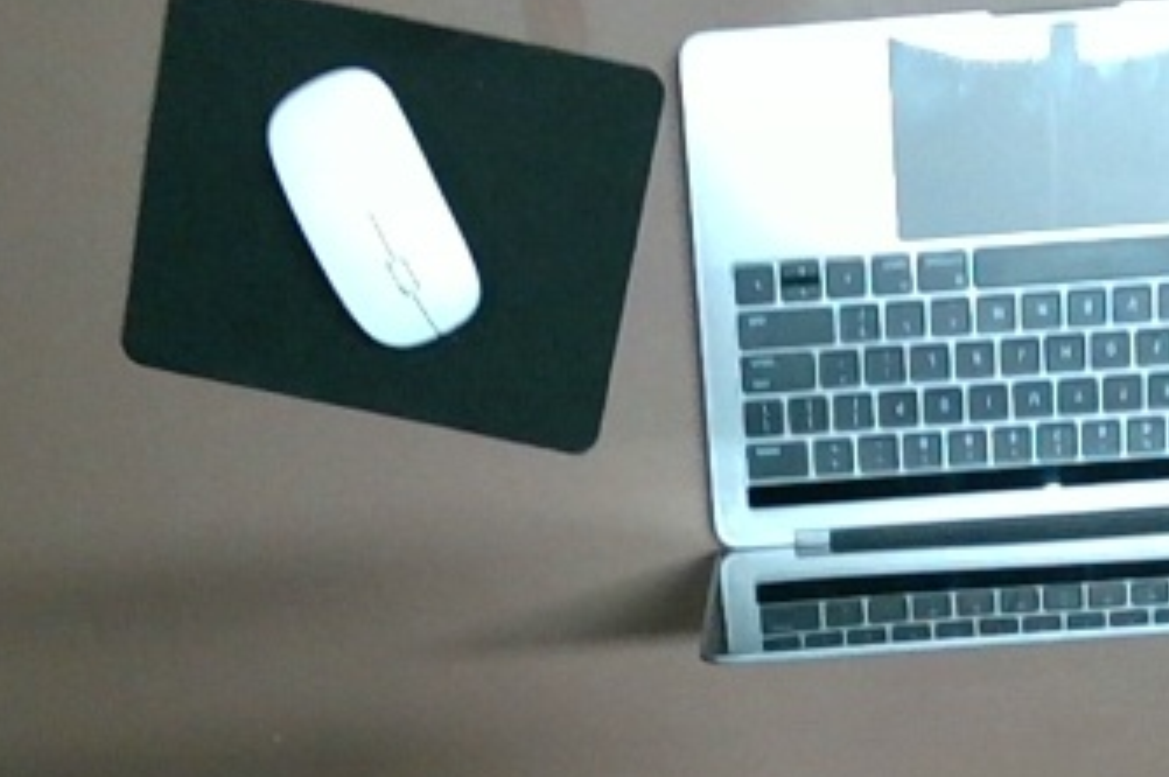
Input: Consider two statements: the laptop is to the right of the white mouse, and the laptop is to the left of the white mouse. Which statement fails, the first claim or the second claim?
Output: the second claim
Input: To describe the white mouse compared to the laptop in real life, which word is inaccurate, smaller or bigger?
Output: bigger
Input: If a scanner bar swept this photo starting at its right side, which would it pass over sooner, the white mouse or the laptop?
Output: the laptop
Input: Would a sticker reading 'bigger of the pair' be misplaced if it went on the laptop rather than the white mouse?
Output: no
